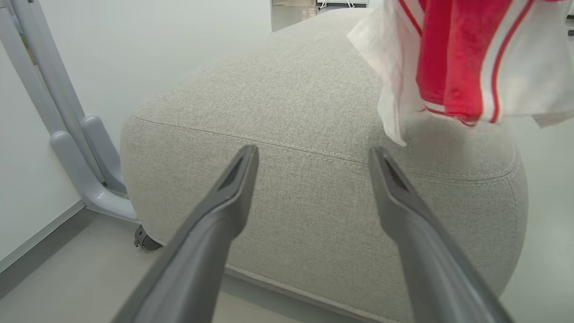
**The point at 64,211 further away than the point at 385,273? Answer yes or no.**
yes

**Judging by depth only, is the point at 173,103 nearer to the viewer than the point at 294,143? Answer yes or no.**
no

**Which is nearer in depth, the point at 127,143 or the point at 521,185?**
the point at 521,185

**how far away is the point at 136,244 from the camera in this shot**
0.571 metres

